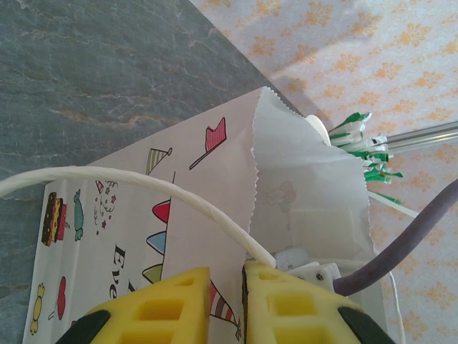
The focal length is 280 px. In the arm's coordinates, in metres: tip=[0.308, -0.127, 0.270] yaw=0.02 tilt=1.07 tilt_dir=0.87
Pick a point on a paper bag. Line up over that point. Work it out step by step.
Paper bag: pixel (113, 238)
Spot straight below the gripper: (164, 272)
Error right in the picture: about 0.003 m
Error up in the picture: about 0.015 m
Picture right, in the arm's axes = (cos(yaw), sin(yaw)) = (cos(0.02), sin(0.02)) = (1.000, 0.020)
Picture up, in the arm's axes = (-sin(yaw), cos(yaw)) = (-0.020, 1.000)
Move = error right * picture right + error up * picture up = 0.003 * (1.000, 0.020) + 0.015 * (-0.020, 1.000) = (0.003, 0.015) m
New position = tip + move = (0.308, -0.127) + (0.003, 0.015) = (0.311, -0.112) m
Length of the move = sqrt(0.003^2 + 0.015^2) = 0.015 m
Lined up already (within 0.02 m)? 0.015 < 0.02, so yes
